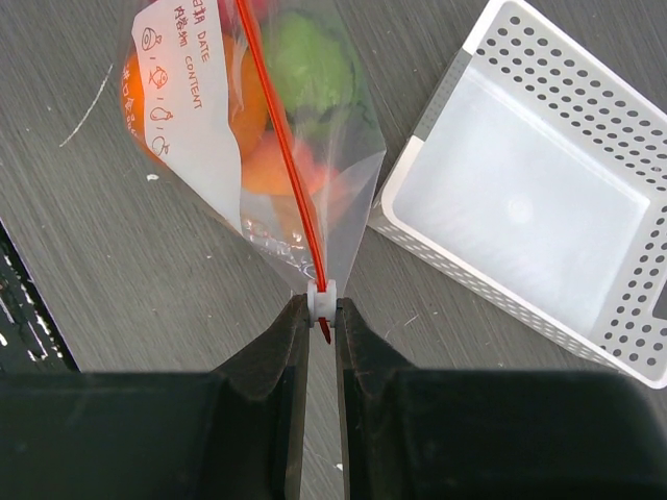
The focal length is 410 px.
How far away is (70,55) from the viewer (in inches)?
12.70

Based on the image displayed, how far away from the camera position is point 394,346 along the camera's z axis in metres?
0.375

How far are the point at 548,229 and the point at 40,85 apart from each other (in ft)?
1.536

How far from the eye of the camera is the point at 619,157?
0.405 m

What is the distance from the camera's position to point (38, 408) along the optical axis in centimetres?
3.2

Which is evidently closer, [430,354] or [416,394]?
[416,394]

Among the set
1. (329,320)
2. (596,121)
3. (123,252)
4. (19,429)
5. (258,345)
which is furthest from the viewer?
(596,121)

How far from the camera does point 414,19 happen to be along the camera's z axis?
0.387 m

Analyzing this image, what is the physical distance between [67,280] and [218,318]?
12.0 centimetres

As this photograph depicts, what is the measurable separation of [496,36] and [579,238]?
0.214 meters

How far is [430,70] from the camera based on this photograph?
38.9cm

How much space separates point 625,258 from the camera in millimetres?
423

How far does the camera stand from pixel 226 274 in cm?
34.5

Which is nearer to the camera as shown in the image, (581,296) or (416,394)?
(416,394)

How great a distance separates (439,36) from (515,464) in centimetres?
43.7

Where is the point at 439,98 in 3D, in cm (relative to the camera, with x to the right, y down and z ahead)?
(8.2, -11.5, 29.9)

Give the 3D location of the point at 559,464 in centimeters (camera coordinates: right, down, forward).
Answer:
(1.7, 1.5, 2.9)

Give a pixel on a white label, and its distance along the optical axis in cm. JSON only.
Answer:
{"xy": [188, 83], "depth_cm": 17.8}
